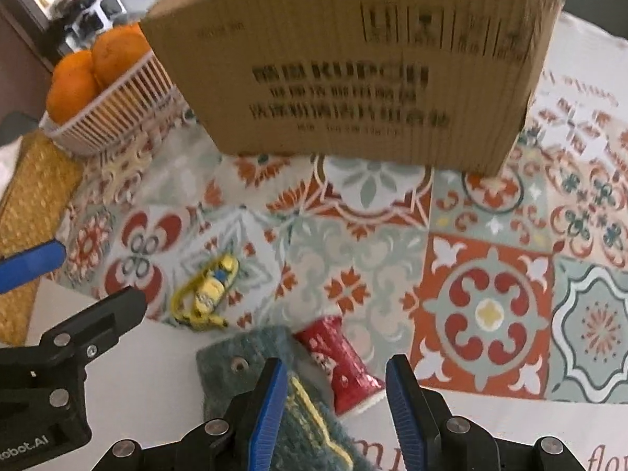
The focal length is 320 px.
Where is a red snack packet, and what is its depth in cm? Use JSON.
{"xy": [357, 390], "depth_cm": 17.1}
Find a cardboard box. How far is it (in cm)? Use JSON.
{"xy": [401, 45], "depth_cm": 12.6}
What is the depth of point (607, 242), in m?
0.183
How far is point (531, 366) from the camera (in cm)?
17.1
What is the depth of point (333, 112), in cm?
18.7
